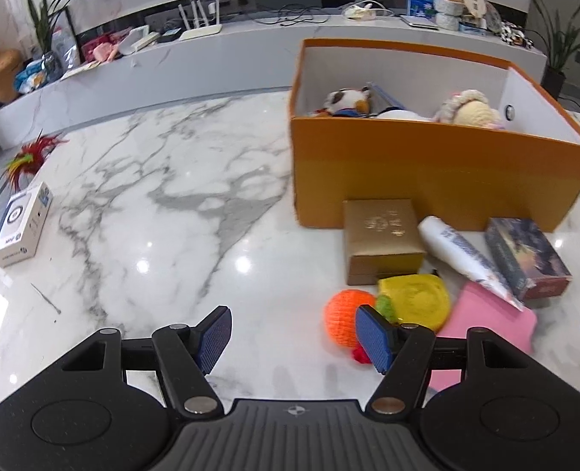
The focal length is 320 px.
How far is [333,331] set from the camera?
0.648ft

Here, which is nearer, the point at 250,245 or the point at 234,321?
the point at 234,321

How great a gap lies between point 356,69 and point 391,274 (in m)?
0.264

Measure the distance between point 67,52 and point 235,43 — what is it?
992 mm

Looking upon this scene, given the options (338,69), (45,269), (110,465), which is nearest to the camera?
(110,465)

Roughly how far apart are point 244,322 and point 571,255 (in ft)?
1.098

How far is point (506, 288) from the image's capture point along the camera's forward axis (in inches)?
7.61

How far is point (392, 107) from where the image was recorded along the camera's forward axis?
320 millimetres

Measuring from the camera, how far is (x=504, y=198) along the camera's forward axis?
233mm

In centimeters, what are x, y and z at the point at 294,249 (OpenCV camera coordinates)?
(0.4, 1.2, 27.5)

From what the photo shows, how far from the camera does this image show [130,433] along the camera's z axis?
0.048 metres

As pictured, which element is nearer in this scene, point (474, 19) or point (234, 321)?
point (234, 321)

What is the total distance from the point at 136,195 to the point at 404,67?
35.8 cm

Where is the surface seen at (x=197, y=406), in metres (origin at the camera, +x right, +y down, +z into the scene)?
(-0.020, 0.037, 0.061)

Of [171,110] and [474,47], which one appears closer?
[171,110]

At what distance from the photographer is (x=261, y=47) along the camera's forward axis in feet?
3.892

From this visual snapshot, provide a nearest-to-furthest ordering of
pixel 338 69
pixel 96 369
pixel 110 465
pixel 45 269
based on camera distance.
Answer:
pixel 110 465, pixel 96 369, pixel 45 269, pixel 338 69

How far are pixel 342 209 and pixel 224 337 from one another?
170 millimetres

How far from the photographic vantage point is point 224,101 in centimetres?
47.2

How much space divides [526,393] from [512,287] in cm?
19.9

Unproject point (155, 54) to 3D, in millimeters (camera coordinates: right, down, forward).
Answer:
(-599, -803, 1168)

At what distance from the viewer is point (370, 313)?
0.124 meters

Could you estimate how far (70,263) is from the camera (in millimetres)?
282
